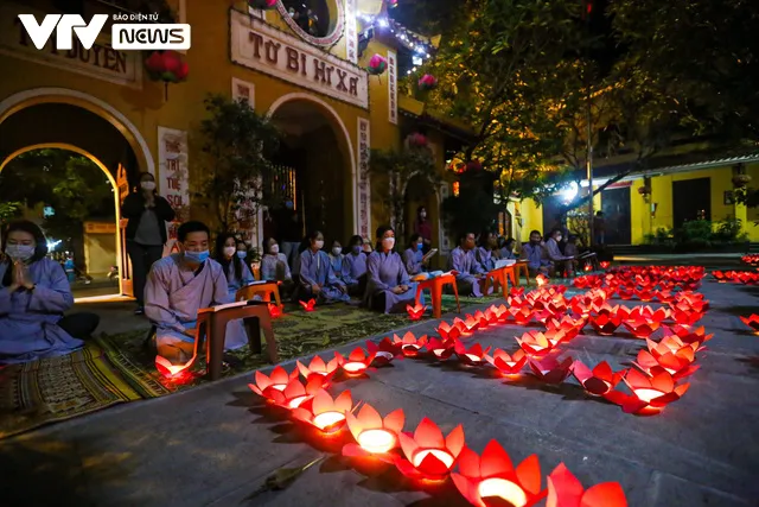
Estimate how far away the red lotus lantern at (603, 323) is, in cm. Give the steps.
Endpoints: (589, 319), (619, 326)
Physical size ≈ 28.3 cm
Apparent size = sqrt((619 - 589)^2 + (326 - 319)^2) = 31 px
Focal length ≈ 390 px
Depth = focal length * physical size / apparent size = 390 * 28.3 / 31 = 356.0 cm
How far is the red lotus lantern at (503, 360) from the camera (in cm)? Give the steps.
Endpoints: (485, 358), (527, 360)
Physical size ≈ 27.9 cm
Apparent size = sqrt((527 - 485)^2 + (360 - 358)^2) = 42 px
Depth = focal length * physical size / apparent size = 390 * 27.9 / 42 = 259.1 cm
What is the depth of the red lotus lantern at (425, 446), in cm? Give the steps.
Endpoints: (399, 443), (465, 443)
Physical size ≈ 24.8 cm
Apparent size = 465 - 399 = 66 px
Depth = focal length * physical size / apparent size = 390 * 24.8 / 66 = 146.5 cm
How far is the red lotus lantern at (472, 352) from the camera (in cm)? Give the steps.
Endpoints: (453, 343), (490, 349)
Physical size ≈ 27.2 cm
Apparent size = sqrt((490 - 453)^2 + (349 - 343)^2) = 37 px
Depth = focal length * physical size / apparent size = 390 * 27.2 / 37 = 286.7 cm
